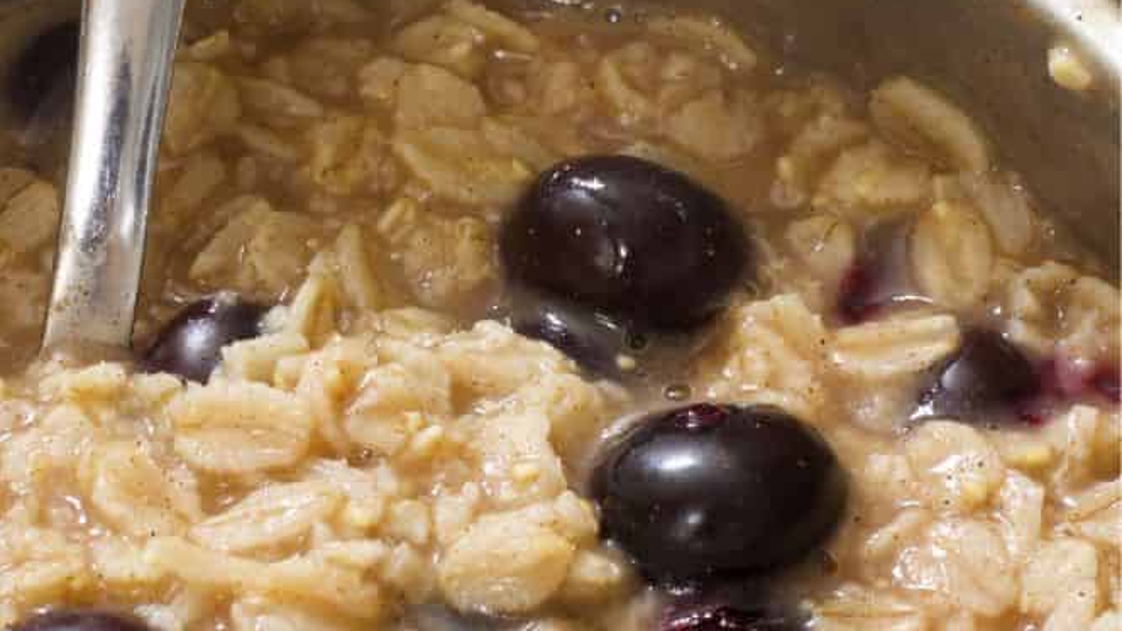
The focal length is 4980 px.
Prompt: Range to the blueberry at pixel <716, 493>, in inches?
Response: Around 13.3 inches

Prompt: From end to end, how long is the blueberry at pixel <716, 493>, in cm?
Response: Around 1.7 centimeters

